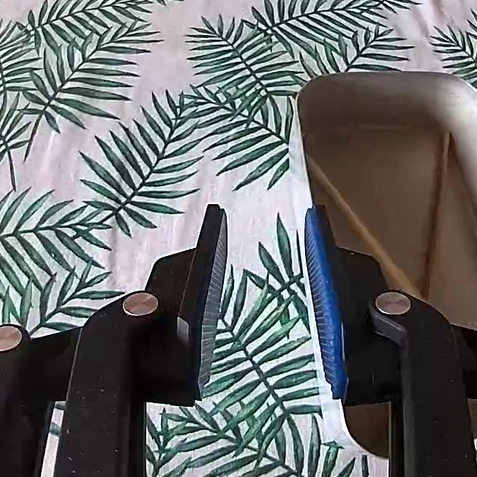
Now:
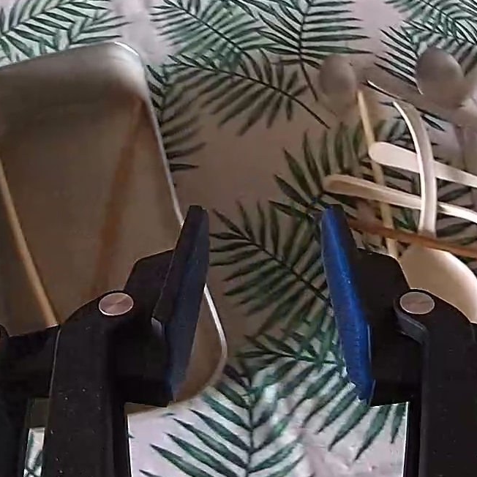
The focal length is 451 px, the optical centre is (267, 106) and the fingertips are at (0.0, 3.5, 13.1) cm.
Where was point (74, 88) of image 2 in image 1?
[396, 110]
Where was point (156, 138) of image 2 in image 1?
out of view
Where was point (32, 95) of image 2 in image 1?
[353, 108]
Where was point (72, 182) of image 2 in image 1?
[387, 203]
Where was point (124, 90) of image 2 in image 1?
[437, 120]
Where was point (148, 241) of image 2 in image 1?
[460, 268]
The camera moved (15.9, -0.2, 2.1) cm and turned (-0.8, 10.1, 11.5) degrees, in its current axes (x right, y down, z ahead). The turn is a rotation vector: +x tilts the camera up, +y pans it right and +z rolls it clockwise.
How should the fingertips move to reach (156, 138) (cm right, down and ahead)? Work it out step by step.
Same point in image 1: out of view, so can't triangulate
Estimated depth: about 28.3 cm
Right of the camera = (x - centre x) * depth / focal length = (156 - 267) * 28.3 / 451 = -7.0 cm
Down from the camera = (y - centre y) * depth / focal length = (138 - 106) * 28.3 / 451 = 2.0 cm
From the fingertips = (right, down, depth) - fingertips = (-7.0, 2.0, 28.3) - (0.0, 3.5, 13.1) = (-7.0, -1.5, 15.2) cm
Between the fingers? no
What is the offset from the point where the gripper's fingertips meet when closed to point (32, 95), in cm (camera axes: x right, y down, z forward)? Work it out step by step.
Same point in image 1: (353, 108)
Lens distortion: too large to triangulate
Estimated depth: about 26.6 cm
Right of the camera: about -15.3 cm
Down from the camera: about -0.7 cm
From the fingertips = (right, down, depth) - fingertips = (-15.3, -0.7, 26.6) - (0.0, 3.5, 13.1) = (-15.3, -4.2, 13.5) cm
Between the fingers? no
